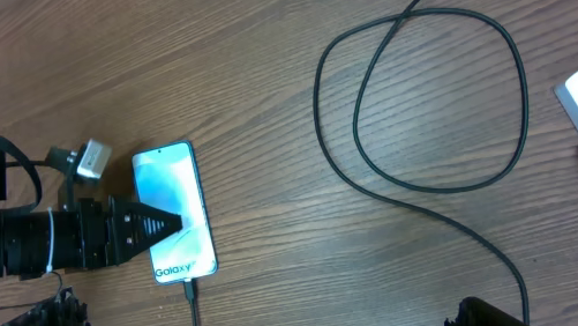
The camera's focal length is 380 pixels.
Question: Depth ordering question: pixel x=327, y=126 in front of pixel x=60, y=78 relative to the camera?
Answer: yes

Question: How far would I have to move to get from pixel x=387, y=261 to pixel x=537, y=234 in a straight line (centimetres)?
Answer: 14.1

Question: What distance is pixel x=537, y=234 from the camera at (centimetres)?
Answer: 35.9

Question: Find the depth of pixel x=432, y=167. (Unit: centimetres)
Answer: 38.4

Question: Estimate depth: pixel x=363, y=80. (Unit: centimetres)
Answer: 40.3

